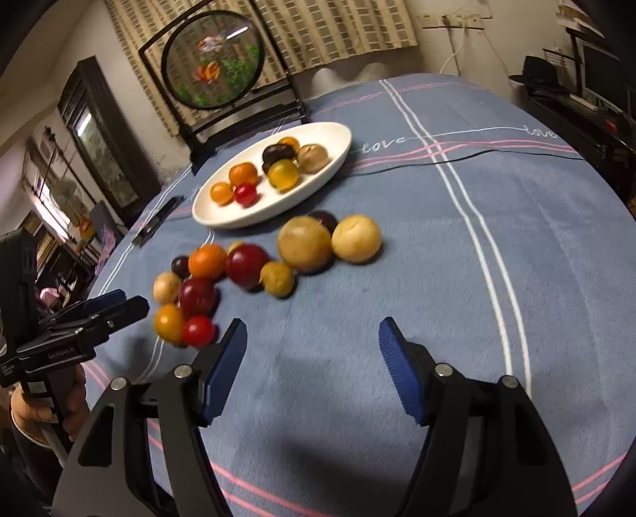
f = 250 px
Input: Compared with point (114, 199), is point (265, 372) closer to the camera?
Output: Yes
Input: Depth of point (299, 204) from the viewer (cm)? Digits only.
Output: 27.5
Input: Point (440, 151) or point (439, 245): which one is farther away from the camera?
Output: point (440, 151)
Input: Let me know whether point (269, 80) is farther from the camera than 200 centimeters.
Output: No
